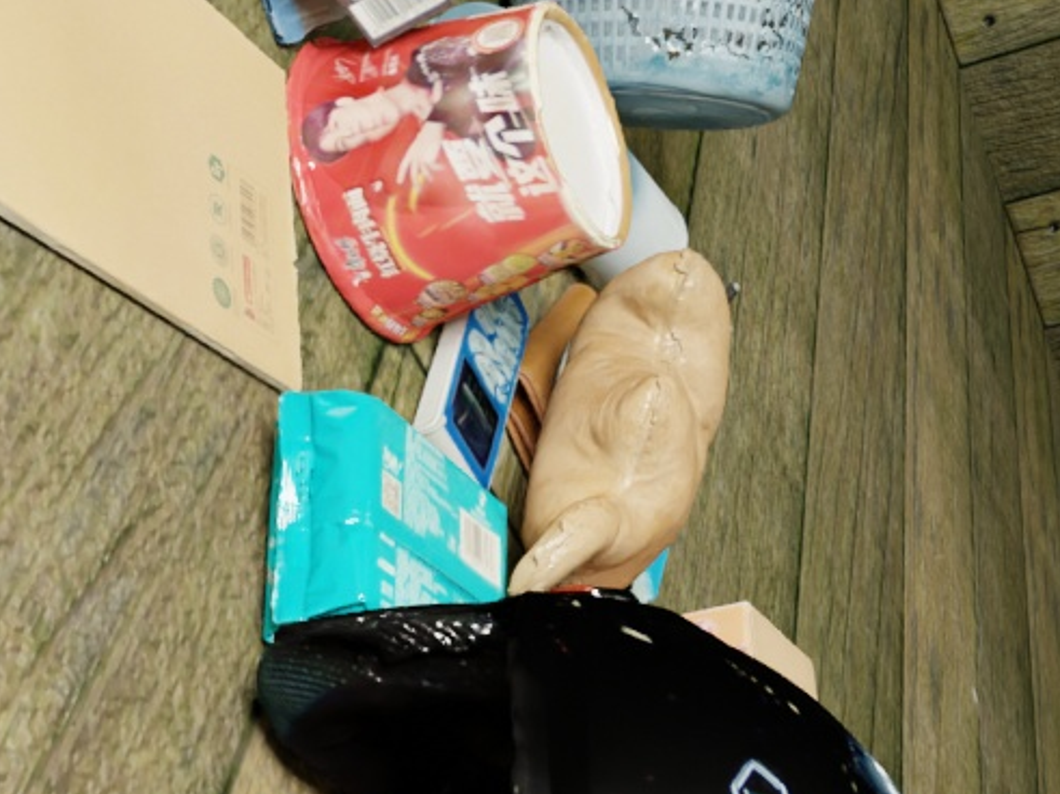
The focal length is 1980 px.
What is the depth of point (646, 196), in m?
0.995
